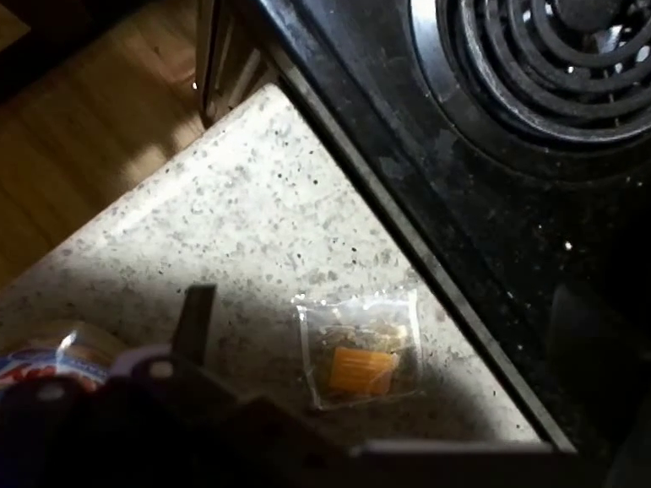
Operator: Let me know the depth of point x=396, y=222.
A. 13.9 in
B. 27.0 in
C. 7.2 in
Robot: A
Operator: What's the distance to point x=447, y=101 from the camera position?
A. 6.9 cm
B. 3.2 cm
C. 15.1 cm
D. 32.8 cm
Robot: D
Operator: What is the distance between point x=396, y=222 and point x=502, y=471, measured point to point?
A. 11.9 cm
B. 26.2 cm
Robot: B
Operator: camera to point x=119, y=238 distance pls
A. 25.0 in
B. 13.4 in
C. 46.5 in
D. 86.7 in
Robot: B
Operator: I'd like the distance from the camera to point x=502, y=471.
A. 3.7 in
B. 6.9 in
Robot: A
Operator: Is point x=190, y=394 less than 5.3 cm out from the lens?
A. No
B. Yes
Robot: A
